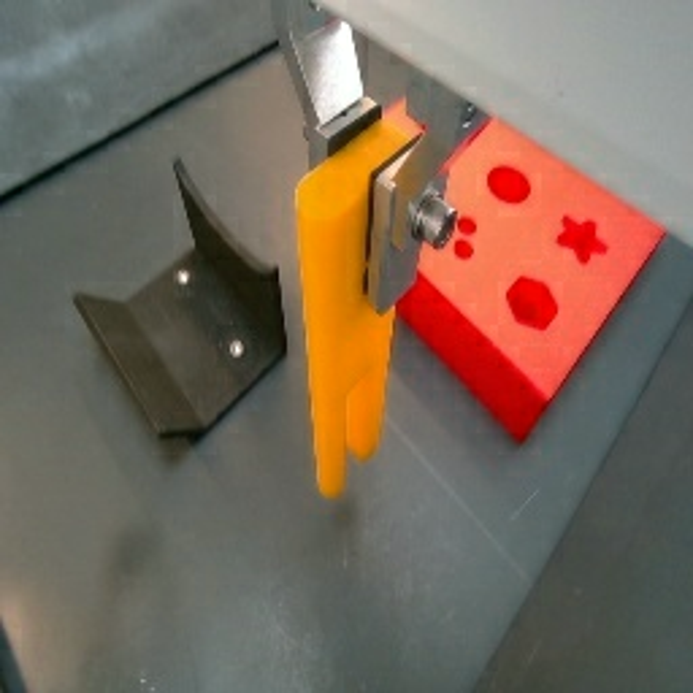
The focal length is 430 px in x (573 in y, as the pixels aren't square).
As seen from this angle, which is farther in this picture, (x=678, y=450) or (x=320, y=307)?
(x=678, y=450)

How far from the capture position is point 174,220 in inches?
15.75

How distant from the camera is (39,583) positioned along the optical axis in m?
0.26

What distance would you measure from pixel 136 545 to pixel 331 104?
0.810ft

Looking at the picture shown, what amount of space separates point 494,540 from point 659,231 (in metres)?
0.23

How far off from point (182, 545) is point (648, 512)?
285 millimetres

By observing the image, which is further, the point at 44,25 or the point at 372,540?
the point at 44,25

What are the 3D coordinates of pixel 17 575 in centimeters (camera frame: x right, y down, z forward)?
(-20.1, 10.6, 26.3)

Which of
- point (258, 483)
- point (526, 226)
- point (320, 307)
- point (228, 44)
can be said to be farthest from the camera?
point (228, 44)

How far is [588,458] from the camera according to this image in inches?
11.83

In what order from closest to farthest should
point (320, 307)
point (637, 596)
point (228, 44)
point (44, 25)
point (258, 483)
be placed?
point (320, 307)
point (637, 596)
point (258, 483)
point (44, 25)
point (228, 44)

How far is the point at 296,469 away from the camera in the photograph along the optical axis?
295 mm

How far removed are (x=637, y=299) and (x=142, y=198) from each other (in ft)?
1.51

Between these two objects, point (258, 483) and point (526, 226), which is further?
point (526, 226)

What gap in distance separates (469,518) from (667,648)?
0.11m

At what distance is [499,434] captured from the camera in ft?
1.01

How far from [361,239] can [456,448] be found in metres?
0.21

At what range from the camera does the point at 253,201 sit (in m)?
0.41

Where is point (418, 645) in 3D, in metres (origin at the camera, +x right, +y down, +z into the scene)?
(0.047, 0.131, 0.249)

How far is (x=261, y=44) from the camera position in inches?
20.62

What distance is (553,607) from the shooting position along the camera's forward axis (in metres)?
0.24

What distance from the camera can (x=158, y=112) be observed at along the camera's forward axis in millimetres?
473

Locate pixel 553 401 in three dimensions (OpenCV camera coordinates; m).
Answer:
(0.163, 0.030, 0.320)
